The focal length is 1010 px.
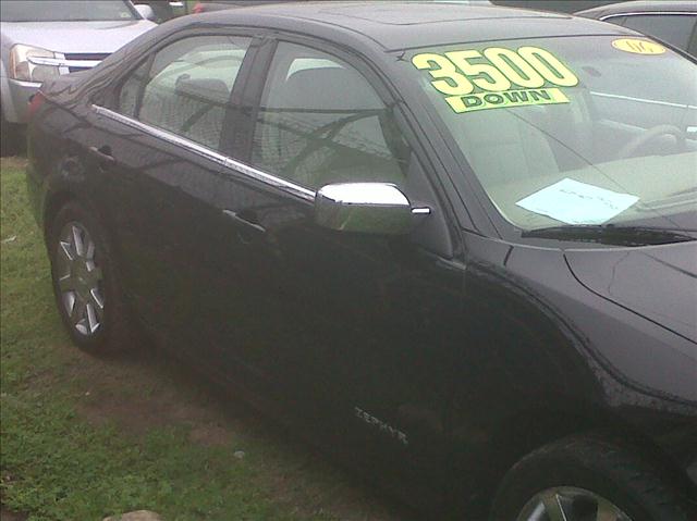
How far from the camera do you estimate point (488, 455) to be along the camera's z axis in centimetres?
275

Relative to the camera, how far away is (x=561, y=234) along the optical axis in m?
2.74

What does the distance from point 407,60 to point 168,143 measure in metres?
1.20

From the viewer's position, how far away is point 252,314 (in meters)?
3.53

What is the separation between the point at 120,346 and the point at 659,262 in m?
2.76

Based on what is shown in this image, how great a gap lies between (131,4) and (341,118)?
7.58 m

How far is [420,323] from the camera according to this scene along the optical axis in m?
2.85

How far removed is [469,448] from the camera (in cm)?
278

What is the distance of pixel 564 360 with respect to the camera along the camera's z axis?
2.47 metres

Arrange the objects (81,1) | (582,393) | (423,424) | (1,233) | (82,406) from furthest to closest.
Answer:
1. (81,1)
2. (1,233)
3. (82,406)
4. (423,424)
5. (582,393)

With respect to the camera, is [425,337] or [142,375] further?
[142,375]

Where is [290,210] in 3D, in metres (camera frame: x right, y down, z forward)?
(-0.19, -0.16, 3.28)

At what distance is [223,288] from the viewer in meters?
3.65

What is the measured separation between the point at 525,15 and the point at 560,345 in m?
1.69

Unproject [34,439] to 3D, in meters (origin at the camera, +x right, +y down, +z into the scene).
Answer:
(-1.23, 0.70, 3.95)

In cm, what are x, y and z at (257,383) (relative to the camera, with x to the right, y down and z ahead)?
(-32, 44, 358)

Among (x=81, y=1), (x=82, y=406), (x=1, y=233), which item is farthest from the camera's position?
(x=81, y=1)

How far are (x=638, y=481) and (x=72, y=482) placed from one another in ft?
7.05

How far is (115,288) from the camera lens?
14.4 feet

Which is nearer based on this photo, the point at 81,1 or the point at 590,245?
the point at 590,245

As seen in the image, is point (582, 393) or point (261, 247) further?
point (261, 247)

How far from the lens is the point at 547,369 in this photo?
2.51 metres

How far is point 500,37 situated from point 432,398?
1.29 meters
